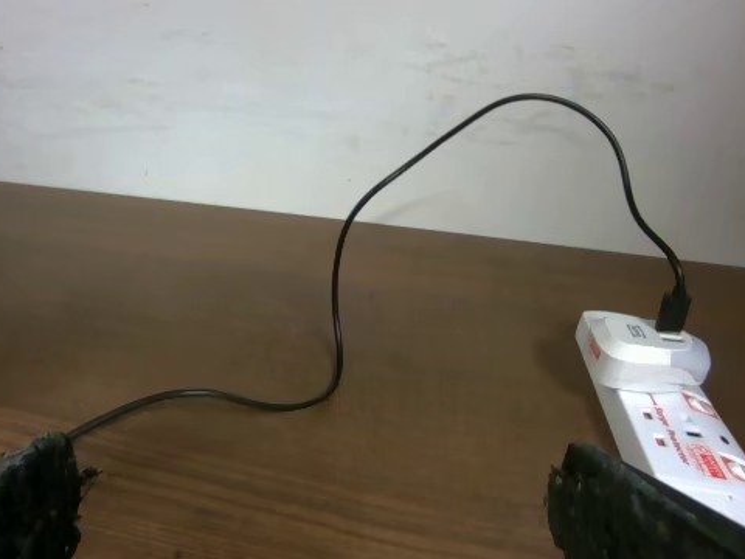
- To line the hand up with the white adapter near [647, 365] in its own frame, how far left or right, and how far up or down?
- 21.0 centimetres to the right and 11.5 centimetres down
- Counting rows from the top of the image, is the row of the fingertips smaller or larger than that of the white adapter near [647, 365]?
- larger
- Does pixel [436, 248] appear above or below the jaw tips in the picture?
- above
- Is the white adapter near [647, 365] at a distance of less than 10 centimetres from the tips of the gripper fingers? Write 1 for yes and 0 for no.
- 0
